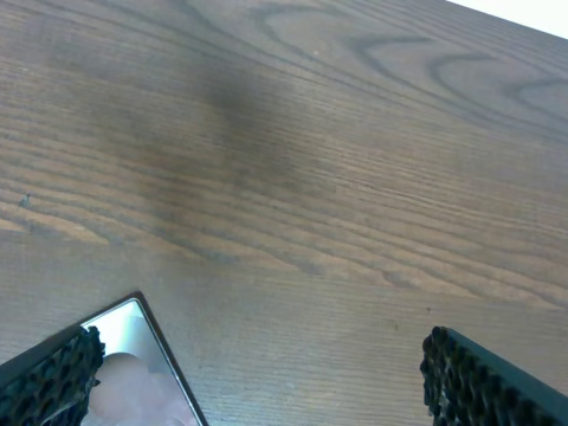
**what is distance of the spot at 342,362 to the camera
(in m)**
Its depth is about 0.329 meters.

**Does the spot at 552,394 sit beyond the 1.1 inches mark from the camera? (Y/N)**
Y

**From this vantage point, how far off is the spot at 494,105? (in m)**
That's 0.453 meters.

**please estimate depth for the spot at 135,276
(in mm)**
Around 297 millimeters.

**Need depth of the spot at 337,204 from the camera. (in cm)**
Maybe 36.4 centimeters.

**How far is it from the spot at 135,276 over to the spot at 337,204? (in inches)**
Around 7.4 inches, point to point.

